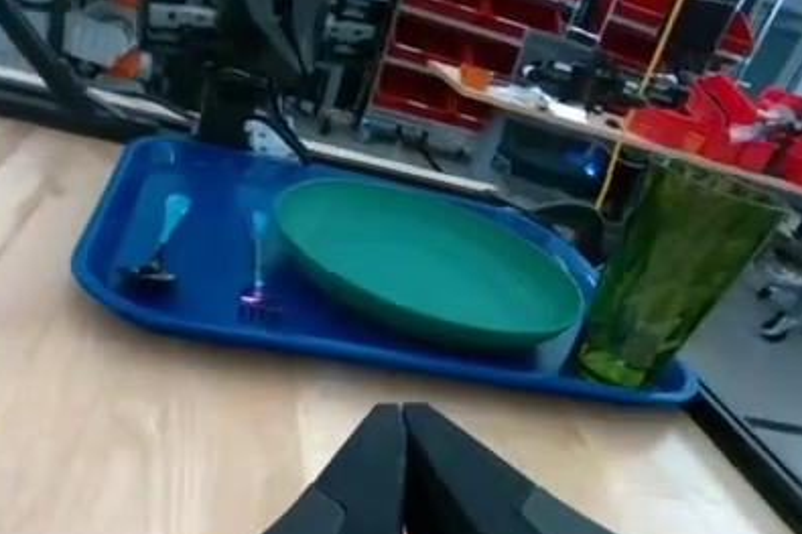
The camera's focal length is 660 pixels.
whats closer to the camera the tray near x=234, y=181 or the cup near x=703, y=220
cup
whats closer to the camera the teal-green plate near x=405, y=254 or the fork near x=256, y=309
fork
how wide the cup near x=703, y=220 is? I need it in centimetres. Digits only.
7.2
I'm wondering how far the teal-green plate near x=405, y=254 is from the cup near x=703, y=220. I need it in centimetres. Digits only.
23.1
